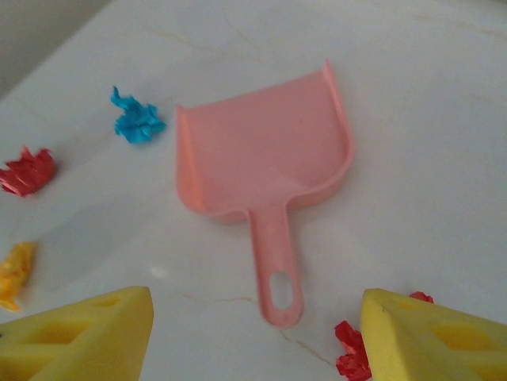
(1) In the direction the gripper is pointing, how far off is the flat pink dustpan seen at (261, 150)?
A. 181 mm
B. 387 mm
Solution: A
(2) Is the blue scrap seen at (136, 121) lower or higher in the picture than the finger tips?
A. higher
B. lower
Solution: A
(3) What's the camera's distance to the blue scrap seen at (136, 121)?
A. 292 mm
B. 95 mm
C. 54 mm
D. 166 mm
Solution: A
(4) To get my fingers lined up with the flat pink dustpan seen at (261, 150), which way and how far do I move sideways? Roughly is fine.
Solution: Right by 5 mm.
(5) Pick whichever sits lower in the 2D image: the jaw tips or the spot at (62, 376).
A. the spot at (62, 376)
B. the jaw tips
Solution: A
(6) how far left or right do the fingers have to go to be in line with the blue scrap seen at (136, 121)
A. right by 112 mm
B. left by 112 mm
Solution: B
